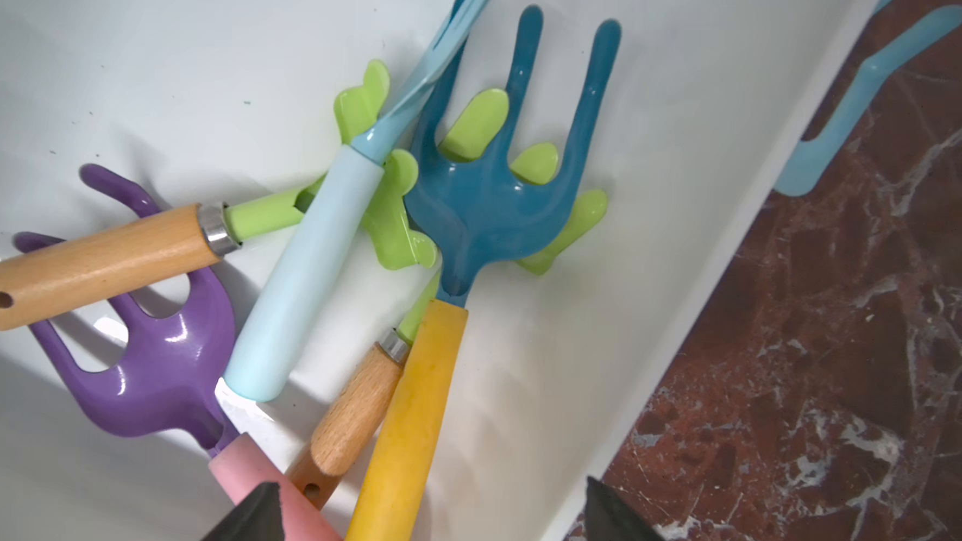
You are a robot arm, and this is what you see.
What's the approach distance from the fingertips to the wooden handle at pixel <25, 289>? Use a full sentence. Depth-wise, along the approach, the wooden handle at pixel <25, 289> lies in front of the fingers by 52 millimetres.
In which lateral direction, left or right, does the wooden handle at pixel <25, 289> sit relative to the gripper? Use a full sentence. To grasp the wooden handle at pixel <25, 289>, the jaws have to slide left.
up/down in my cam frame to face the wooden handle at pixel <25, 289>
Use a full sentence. For pointing at the wooden handle at pixel <25, 289>, the required shift in the wrist image is up.
